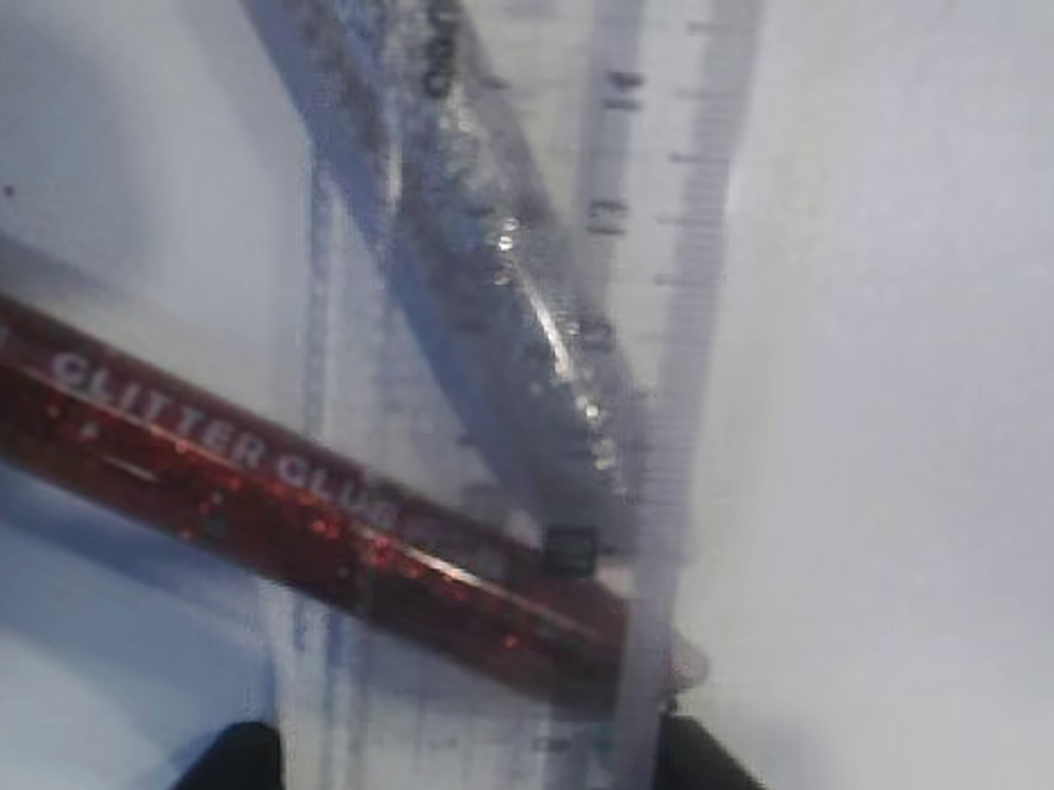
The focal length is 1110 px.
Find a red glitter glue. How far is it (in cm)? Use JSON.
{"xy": [170, 441], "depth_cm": 10.1}
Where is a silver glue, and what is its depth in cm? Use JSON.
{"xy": [466, 251], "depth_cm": 9.8}
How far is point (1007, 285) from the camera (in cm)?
11.1
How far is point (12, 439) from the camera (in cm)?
10.1
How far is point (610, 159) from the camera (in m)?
0.100
